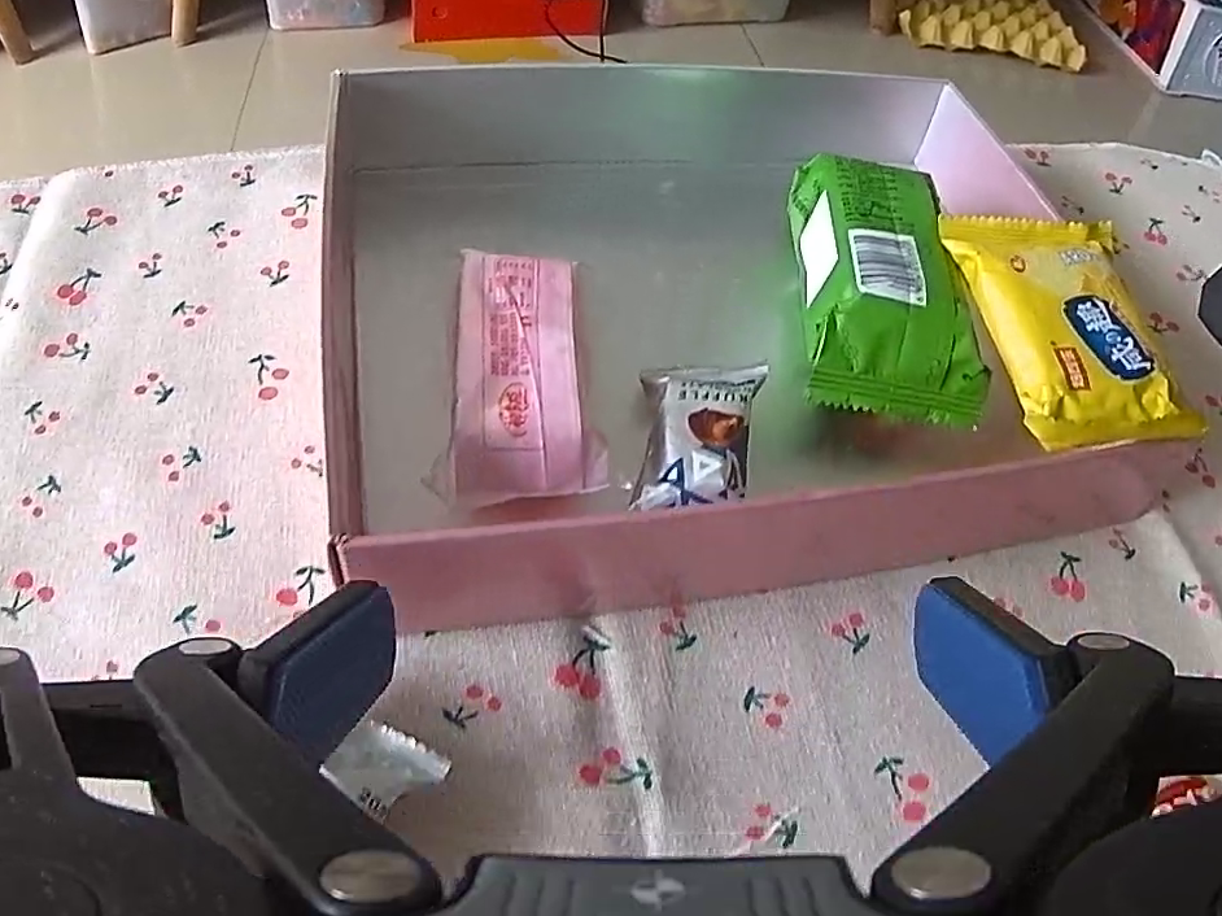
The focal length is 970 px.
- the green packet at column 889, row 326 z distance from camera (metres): 0.275
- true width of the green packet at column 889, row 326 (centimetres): 4.7
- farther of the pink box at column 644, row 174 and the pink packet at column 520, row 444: pink box
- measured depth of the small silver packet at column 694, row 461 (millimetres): 255
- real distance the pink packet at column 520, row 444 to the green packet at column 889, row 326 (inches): 4.4
